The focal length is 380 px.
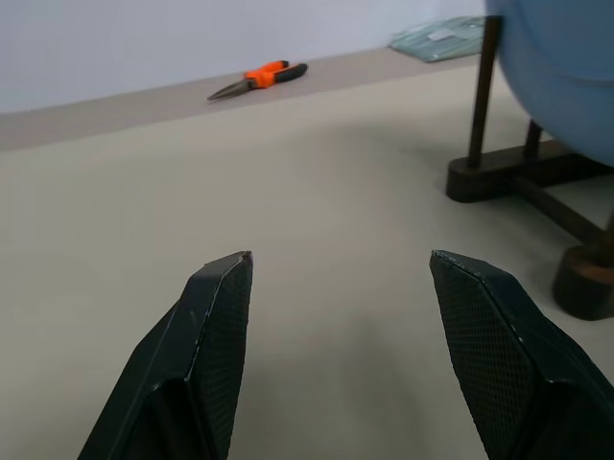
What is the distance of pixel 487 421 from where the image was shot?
0.240 feet

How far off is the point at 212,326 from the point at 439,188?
0.200 meters

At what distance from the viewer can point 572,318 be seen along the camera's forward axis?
0.149 metres

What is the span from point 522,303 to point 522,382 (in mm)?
15

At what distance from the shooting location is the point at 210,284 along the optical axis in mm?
76

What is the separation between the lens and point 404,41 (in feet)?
1.939

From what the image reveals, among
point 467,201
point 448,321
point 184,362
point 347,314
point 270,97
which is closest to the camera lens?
point 184,362

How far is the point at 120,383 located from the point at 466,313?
0.069 metres

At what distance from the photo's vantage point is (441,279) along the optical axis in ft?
0.320

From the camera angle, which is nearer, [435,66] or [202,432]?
[202,432]

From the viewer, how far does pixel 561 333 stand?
6.5 cm

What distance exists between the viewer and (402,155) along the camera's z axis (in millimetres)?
273

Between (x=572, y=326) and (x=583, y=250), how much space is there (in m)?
0.030

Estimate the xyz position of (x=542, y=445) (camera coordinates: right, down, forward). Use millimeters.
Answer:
(39, 35, 61)

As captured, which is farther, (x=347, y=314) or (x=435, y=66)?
(x=435, y=66)

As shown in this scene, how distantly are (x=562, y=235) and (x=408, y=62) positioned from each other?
0.410 meters

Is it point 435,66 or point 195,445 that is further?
point 435,66

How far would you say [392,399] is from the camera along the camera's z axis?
0.108m

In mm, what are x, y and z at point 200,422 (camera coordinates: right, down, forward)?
(-18, 32, 62)

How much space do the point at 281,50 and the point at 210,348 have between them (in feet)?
1.972

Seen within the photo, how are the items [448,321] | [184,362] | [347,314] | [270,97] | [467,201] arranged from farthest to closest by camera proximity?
[270,97] > [467,201] > [347,314] > [448,321] > [184,362]

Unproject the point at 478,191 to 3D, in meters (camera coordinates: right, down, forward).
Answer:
(0.100, -0.023, 0.222)

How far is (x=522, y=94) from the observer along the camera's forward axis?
7.37 inches
